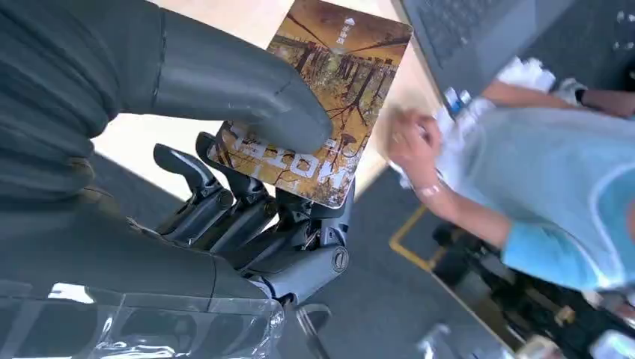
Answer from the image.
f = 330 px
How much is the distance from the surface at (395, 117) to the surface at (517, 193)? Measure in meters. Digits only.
0.423
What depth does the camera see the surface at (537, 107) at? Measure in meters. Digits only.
0.778
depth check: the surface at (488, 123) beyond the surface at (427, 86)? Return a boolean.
True
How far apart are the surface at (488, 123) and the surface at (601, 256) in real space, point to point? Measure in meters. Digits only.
0.376
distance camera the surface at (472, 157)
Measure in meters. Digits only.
0.833
